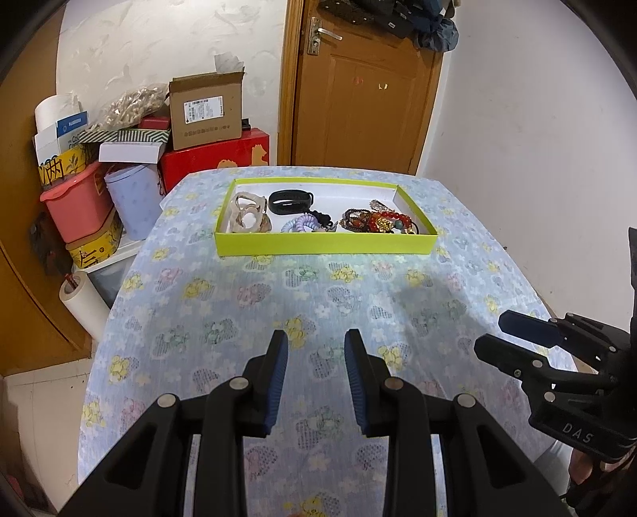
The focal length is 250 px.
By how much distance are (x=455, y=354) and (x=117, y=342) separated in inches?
13.10

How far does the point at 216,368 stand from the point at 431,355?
192 mm

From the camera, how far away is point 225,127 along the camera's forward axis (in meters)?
0.682

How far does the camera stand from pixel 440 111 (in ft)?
3.655

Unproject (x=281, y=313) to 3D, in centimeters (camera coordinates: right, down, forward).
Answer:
(-3.1, 3.8, 22.5)

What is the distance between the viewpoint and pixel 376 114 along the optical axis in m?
1.005

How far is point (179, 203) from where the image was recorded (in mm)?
359

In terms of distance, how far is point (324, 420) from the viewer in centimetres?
15.8

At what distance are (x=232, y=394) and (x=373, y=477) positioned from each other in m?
0.137

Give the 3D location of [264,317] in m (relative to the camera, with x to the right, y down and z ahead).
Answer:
(-0.047, 0.041, 0.220)

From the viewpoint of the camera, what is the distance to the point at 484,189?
1047 mm

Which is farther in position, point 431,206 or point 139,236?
point 139,236

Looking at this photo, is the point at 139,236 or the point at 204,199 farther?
the point at 139,236

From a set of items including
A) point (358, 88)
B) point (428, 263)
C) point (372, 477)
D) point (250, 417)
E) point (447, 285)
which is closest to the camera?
point (250, 417)

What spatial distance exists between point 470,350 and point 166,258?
362mm

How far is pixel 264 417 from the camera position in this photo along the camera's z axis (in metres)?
0.067

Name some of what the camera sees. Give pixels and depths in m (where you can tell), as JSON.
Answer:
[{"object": "wooden door", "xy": [358, 88], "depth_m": 0.864}, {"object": "black band", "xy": [291, 202]}, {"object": "blue flowered cloth", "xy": [279, 302], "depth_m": 0.233}, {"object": "pink tub", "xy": [76, 203]}, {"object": "yellow-green shallow box", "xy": [325, 243], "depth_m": 0.277}, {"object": "lilac coil hair tie", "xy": [301, 225]}]

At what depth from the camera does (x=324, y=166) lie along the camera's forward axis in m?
1.103
